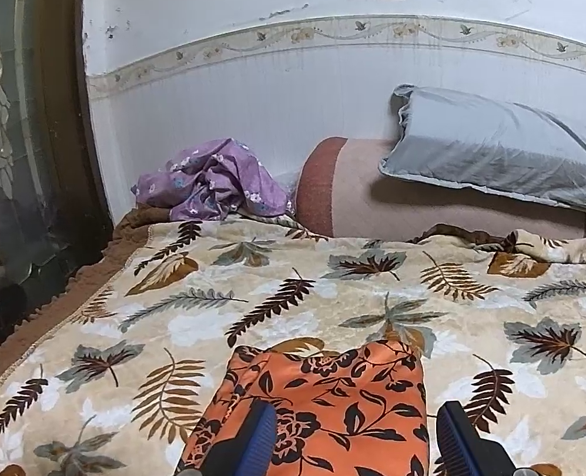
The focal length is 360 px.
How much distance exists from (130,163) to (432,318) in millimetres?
1269

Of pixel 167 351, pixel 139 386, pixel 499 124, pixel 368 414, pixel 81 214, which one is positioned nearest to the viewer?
pixel 368 414

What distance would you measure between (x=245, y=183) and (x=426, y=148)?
0.423 meters

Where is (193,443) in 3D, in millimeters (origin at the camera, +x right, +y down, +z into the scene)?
(-109, 199, 313)

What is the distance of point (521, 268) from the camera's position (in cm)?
64.8

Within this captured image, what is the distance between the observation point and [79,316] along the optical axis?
0.664 m

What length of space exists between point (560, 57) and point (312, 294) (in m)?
1.005

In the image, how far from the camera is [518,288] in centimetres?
58.8

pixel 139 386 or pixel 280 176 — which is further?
pixel 280 176

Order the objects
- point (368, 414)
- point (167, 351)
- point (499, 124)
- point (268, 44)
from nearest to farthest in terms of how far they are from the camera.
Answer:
point (368, 414) < point (167, 351) < point (499, 124) < point (268, 44)

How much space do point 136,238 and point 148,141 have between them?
520 mm

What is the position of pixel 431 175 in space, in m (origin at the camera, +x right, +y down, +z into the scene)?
(0.286, -0.142, 0.726)

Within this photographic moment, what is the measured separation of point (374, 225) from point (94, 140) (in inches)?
44.02

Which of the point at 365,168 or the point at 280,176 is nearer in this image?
the point at 365,168

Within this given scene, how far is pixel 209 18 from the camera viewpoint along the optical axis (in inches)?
41.07

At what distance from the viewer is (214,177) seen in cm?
88.2

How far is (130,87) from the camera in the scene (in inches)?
47.77

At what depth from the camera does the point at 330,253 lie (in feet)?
2.548

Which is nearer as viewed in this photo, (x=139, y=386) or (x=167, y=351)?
(x=139, y=386)

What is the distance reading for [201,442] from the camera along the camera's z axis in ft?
1.007

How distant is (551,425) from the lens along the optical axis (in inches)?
12.25

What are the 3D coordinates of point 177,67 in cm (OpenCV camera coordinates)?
(-42.2, -61.2, 113.9)

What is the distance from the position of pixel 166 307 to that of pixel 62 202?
83.9 cm
